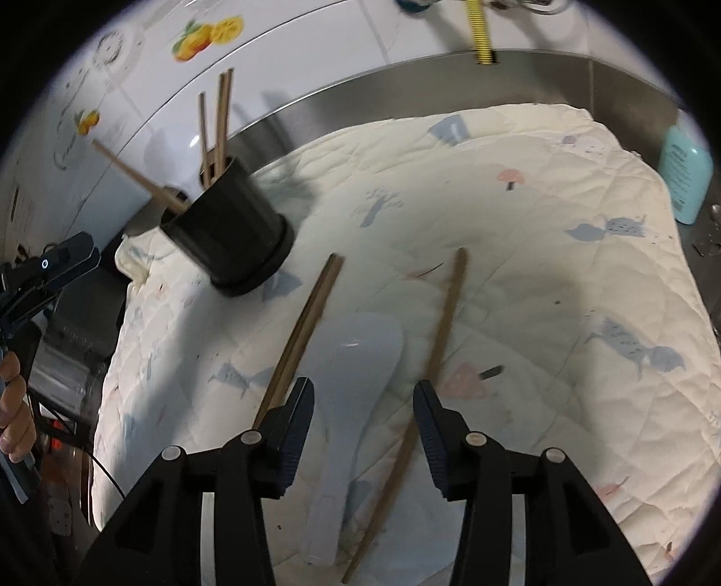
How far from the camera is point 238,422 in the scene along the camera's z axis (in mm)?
189

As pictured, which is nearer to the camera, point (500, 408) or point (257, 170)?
point (500, 408)

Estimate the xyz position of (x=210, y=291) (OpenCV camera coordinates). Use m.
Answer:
(-0.180, -0.022, 0.293)

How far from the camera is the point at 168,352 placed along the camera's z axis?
0.885ft

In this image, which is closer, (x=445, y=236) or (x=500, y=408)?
(x=500, y=408)

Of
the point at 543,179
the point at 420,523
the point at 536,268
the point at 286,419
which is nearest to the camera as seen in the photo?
the point at 286,419

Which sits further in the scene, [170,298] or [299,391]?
[170,298]

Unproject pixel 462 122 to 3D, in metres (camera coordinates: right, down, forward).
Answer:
(0.115, -0.215, 0.247)

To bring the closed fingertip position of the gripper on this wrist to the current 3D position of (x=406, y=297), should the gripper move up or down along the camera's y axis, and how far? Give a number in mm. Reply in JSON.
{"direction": "up", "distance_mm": 46}

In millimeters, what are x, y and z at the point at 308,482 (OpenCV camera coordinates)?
(-34, 109, 149)

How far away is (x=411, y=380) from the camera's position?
16.1 cm

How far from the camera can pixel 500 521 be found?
4.2 centimetres

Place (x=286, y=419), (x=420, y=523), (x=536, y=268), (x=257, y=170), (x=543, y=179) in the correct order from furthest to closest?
(x=257, y=170)
(x=543, y=179)
(x=536, y=268)
(x=420, y=523)
(x=286, y=419)

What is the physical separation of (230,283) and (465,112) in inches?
12.87

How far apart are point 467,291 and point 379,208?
12.7 cm

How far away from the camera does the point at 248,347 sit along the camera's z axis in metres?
0.225

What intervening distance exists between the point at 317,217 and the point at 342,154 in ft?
0.308

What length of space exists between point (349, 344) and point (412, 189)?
6.53 inches

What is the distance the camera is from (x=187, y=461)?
61 mm

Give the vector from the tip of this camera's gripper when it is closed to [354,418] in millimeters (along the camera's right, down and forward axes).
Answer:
(-5, 30, 32)

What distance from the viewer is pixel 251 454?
68mm

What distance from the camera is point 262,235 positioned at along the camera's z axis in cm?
24.3

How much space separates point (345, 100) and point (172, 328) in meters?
0.350

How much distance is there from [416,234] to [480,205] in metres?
0.065

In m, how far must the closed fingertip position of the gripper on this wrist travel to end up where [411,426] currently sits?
0.044

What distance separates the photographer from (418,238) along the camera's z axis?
218mm

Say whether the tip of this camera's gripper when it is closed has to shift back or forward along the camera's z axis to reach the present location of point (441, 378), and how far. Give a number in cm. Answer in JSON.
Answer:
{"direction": "forward", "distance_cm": 2.4}
